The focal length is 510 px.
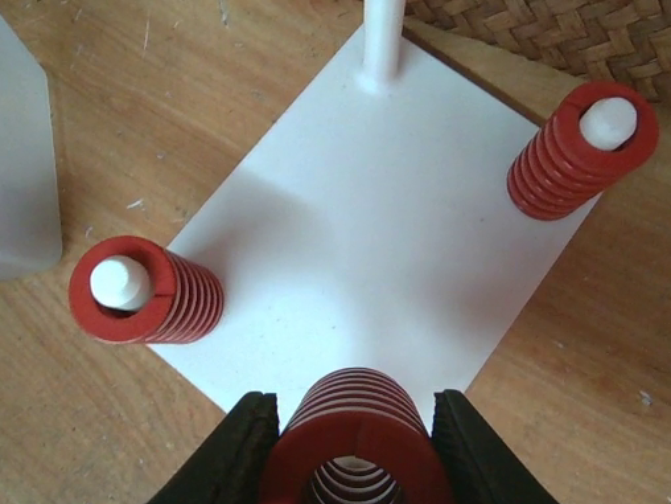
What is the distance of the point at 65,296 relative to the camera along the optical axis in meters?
0.211

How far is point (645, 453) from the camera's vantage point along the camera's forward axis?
0.190 m

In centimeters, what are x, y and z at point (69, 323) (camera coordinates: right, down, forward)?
(-10.6, 2.8, 20.8)

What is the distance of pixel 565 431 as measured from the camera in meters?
0.192

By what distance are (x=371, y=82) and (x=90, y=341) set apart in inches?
6.04

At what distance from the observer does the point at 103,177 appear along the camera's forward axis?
22.1cm

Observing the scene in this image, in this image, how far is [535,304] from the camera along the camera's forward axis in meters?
0.202

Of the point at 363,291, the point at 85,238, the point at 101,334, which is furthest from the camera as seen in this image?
the point at 85,238

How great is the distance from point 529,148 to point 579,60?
5.6cm

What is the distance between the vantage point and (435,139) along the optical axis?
7.99 inches

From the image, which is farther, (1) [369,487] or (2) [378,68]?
(2) [378,68]

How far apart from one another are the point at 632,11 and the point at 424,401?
0.153 m

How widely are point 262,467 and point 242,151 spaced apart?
0.533 feet

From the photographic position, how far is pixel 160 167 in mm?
221

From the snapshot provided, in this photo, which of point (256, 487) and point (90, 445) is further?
point (90, 445)

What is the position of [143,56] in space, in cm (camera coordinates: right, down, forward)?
(-8.7, -8.9, 23.2)

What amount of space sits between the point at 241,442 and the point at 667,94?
0.678ft

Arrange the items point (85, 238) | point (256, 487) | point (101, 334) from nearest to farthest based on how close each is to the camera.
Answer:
point (256, 487) → point (101, 334) → point (85, 238)

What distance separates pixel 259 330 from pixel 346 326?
3.2 centimetres

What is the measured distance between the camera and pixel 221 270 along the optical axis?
0.641 feet

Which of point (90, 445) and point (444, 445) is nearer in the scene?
point (444, 445)

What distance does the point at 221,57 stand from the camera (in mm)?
231

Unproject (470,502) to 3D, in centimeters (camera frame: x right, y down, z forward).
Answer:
(1.7, 3.2, 6.6)
